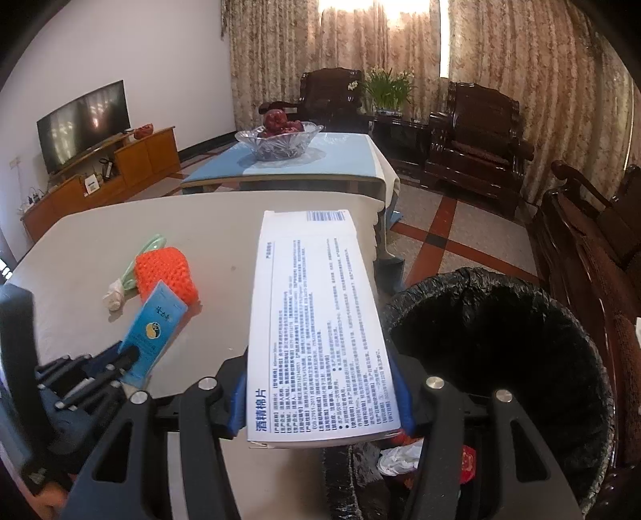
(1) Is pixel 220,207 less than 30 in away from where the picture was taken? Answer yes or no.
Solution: Yes.
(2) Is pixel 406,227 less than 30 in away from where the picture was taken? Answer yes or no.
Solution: No.
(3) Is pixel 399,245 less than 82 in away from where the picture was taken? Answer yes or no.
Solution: Yes.
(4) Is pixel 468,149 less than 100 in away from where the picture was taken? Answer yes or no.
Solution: Yes.
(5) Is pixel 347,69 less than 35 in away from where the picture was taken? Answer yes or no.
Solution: No.
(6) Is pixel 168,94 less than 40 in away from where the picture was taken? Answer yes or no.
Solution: No.
